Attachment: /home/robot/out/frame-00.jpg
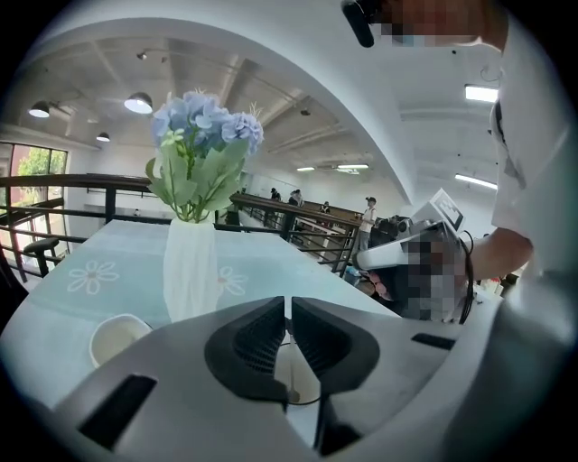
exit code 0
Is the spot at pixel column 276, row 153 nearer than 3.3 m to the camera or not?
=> No
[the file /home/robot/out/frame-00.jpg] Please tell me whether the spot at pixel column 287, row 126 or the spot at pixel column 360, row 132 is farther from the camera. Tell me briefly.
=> It's the spot at pixel column 287, row 126.
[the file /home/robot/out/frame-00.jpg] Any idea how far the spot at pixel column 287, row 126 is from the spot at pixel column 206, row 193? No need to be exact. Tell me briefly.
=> About 4.6 m apart.
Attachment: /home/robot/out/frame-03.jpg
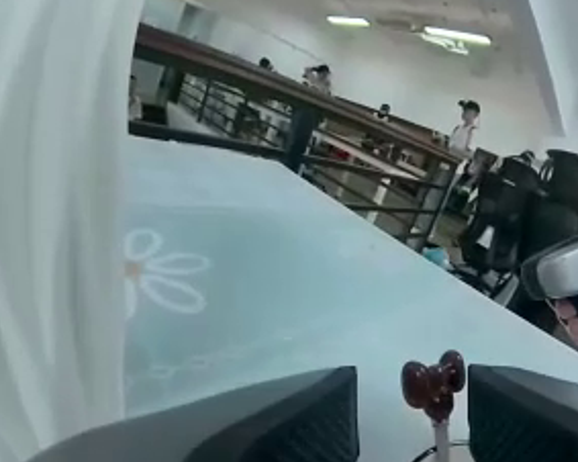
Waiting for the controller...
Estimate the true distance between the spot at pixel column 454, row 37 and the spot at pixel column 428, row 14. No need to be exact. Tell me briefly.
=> Roughly 0.6 m.
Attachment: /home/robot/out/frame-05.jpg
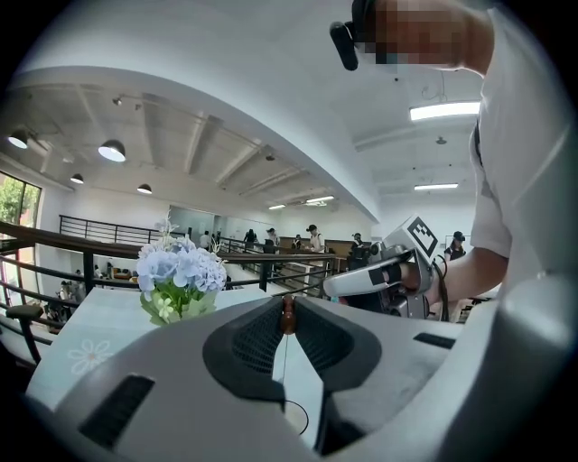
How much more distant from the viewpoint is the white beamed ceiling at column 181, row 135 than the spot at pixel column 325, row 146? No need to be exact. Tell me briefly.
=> Something like 0.7 m.
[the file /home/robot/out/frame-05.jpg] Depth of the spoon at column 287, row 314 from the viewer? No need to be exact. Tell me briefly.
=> The camera is 0.1 m from the spoon at column 287, row 314.
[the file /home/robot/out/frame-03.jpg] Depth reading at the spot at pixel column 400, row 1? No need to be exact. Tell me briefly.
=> I'd say 4.0 m.
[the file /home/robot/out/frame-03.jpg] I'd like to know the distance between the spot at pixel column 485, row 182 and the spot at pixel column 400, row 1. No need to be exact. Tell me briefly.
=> roughly 3.9 m
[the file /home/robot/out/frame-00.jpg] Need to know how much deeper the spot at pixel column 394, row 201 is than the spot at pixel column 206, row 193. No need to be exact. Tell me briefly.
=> The gap is 3.8 m.
